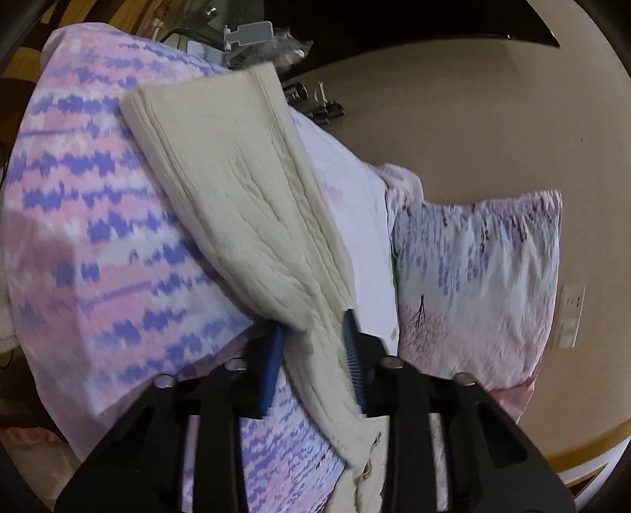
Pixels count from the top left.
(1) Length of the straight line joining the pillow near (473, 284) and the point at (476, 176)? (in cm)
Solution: 23.0
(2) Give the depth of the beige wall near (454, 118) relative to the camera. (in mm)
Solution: 416
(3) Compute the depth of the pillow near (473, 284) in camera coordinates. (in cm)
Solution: 35.3
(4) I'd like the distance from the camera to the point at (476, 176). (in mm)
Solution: 405
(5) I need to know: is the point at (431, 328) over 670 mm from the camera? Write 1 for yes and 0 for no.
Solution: 0
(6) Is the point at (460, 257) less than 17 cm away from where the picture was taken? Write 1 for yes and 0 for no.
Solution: 0
